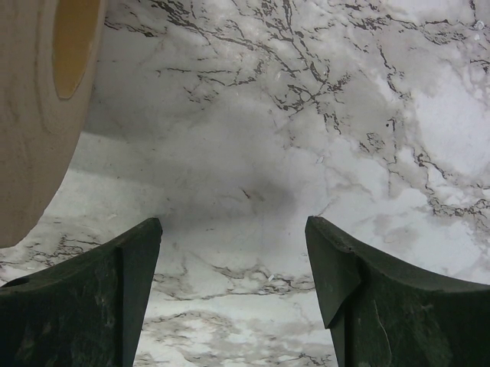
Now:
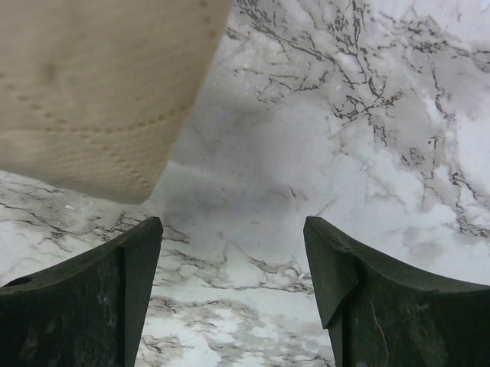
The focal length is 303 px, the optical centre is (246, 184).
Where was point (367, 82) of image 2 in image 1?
[308, 69]
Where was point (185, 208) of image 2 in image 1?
[131, 223]
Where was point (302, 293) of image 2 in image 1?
[274, 294]
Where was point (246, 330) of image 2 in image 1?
[221, 338]
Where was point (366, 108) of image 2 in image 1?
[312, 97]
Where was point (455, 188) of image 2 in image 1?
[421, 170]
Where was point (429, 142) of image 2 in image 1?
[387, 125]
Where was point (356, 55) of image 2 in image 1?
[292, 40]
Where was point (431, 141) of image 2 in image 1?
[389, 123]
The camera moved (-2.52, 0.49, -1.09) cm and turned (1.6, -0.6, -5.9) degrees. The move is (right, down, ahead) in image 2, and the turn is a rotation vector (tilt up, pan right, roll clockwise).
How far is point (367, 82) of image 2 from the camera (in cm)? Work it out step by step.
In image 1: (308, 69)
Lens distortion: small
Without the rotation = (308, 69) rotated by (-1.6, 0.6, 5.9) degrees = (322, 85)
Disparity in x = 322 − 367 = -45 px
Pixels from centre = 322 − 246 = 76 px
Depth = (focal length × move right − pixels from centre × move ahead) ÷ disparity = (303 × (-2.52) − 76 × (-1.09)) ÷ (-45) = (-763.56 − (-82.84)) ÷ (-45) = -680.72 ÷ (-45) = 15.1 cm
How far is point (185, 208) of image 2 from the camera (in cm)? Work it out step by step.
In image 1: (131, 223)
Lens distortion: small
Without the rotation = (131, 223) rotated by (-1.6, 0.6, 5.9) degrees = (130, 220)
Disparity in x = 130 − 185 = -55 px
Pixels from centre = 130 − 246 = -116 px
Depth = (focal length × move right − pixels from centre × move ahead) ÷ disparity = (303 × (-2.52) − (-116) × (-1.09)) ÷ (-55) = (-763.56 − 126.44) ÷ (-55) = -890 ÷ (-55) = 16.2 cm
